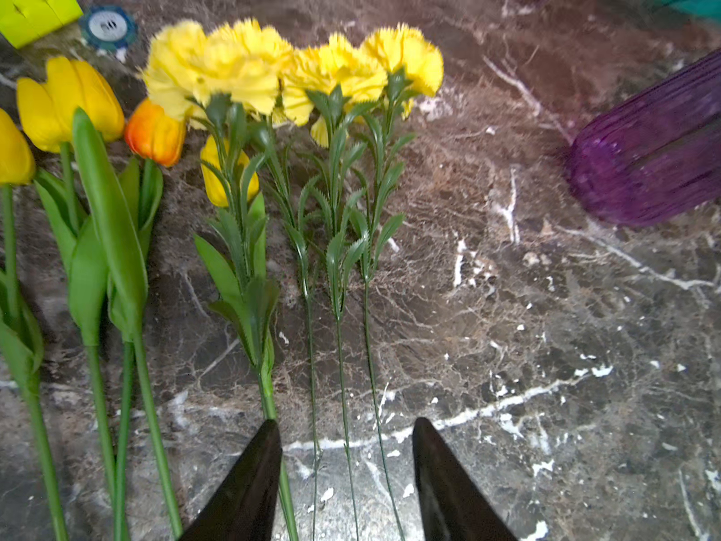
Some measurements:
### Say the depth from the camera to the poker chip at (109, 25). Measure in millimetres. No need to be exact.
~226 millimeters

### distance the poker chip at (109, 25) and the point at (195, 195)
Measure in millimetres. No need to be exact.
~155 millimeters

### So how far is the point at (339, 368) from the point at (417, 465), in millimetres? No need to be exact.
~124 millimeters

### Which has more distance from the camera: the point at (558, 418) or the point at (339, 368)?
the point at (558, 418)

